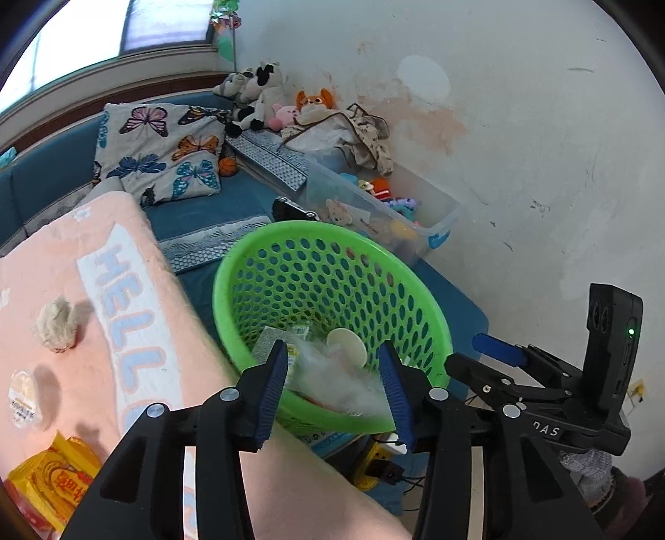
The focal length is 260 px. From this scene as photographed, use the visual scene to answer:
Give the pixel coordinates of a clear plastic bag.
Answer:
(332, 378)

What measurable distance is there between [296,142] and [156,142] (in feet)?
1.857

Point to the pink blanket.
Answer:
[62,257]

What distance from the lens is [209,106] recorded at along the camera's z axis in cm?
86.8

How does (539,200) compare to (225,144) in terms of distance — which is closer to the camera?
(539,200)

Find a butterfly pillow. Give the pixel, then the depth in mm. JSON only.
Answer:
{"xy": [162, 149], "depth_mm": 736}

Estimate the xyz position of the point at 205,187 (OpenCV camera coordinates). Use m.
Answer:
(-0.476, -0.363, 0.841)

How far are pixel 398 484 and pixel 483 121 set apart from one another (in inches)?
36.82

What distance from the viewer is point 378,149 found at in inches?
29.52

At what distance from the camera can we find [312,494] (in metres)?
0.152

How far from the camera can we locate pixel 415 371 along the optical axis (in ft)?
0.305

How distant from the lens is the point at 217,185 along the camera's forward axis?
2.890 ft

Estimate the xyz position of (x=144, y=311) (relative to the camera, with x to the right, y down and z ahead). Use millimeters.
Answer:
(-195, 30, 214)

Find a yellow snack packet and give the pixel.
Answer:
(54, 477)

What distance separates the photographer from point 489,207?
65.4cm

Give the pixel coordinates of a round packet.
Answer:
(23, 394)

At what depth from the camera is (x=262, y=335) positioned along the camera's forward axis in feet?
1.330

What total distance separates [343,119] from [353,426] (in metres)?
0.871

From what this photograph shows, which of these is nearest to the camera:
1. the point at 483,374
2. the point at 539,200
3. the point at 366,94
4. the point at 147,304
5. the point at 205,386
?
the point at 483,374

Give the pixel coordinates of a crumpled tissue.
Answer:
(56,320)

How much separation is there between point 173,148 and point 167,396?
994 millimetres

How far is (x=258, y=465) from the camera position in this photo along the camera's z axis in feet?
0.519

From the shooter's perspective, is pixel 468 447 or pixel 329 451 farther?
pixel 329 451
